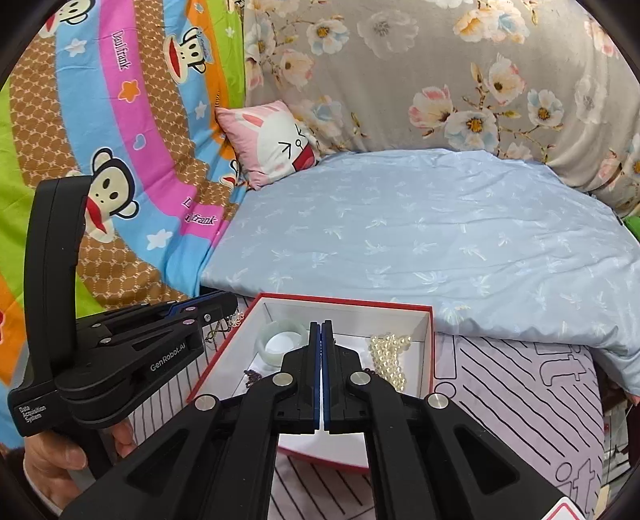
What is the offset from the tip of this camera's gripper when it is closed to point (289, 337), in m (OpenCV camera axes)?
(-0.046, 0.061, 0.213)

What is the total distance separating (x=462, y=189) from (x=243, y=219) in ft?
2.000

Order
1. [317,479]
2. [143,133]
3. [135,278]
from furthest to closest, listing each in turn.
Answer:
1. [143,133]
2. [135,278]
3. [317,479]

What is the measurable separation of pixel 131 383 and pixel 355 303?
0.254 m

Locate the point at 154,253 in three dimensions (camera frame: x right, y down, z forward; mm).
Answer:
(-355, -33, 440)

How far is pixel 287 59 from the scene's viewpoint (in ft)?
2.411

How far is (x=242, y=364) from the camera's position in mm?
298

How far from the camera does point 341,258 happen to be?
16.43 inches

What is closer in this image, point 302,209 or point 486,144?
point 302,209

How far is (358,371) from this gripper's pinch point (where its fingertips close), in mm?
45

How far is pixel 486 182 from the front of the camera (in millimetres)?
601

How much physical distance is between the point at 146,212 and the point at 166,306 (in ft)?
1.538

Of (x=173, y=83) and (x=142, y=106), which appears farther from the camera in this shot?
(x=173, y=83)

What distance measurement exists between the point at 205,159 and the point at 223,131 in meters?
0.198

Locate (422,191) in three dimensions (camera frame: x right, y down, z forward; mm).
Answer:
(269, -206, 599)

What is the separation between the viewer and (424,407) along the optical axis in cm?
6.3

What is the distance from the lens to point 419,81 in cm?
65.0

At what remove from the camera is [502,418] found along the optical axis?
0.587 feet

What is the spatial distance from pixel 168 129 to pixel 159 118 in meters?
0.046

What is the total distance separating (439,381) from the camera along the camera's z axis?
24.3cm

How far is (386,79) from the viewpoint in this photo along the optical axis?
69.2cm

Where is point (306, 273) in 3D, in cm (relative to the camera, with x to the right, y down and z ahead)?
(-2.4, 0.7, 40.1)

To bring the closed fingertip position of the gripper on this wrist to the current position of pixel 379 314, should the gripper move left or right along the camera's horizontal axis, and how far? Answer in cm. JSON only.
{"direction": "right", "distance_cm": 6.9}

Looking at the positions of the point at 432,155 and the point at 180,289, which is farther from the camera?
the point at 432,155

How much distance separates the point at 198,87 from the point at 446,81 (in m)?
0.837

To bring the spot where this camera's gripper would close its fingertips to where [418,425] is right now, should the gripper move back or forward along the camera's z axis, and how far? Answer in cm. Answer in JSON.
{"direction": "back", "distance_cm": 6.7}

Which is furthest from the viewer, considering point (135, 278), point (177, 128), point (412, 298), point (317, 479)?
point (177, 128)
